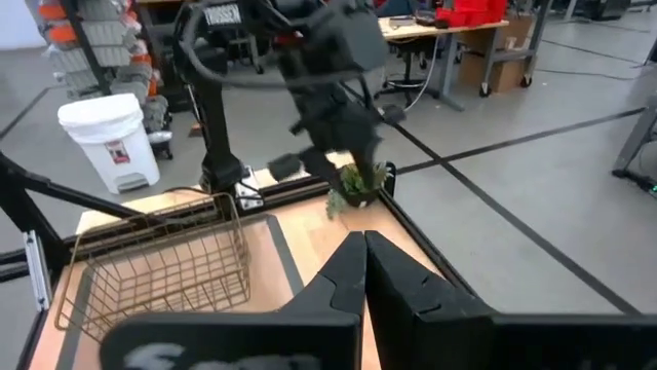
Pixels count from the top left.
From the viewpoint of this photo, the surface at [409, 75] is 11.2 feet away.
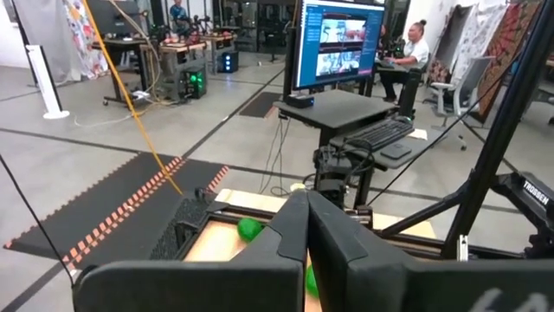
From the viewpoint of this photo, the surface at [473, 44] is 15.5 feet away.
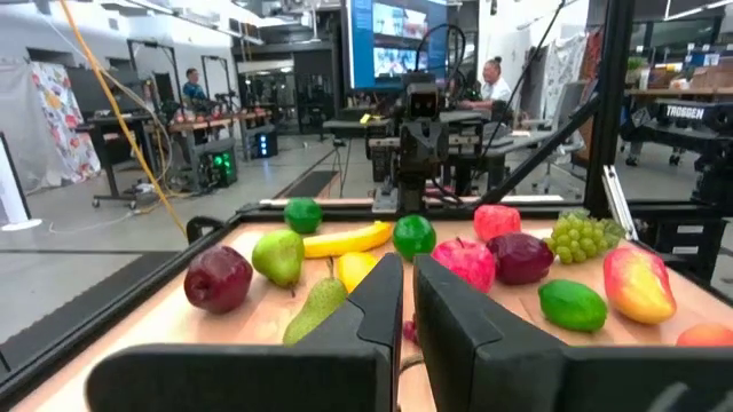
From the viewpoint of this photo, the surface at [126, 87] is 12.9 feet away.
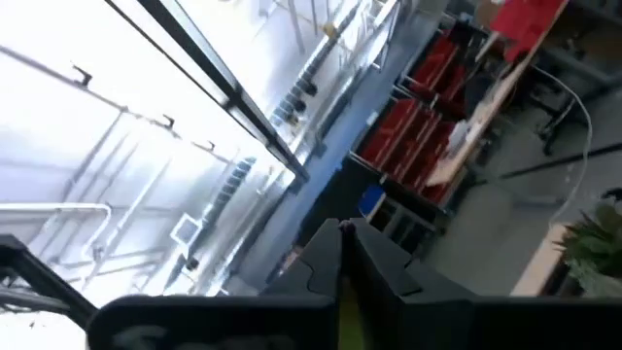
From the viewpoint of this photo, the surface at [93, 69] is 6.5 feet away.
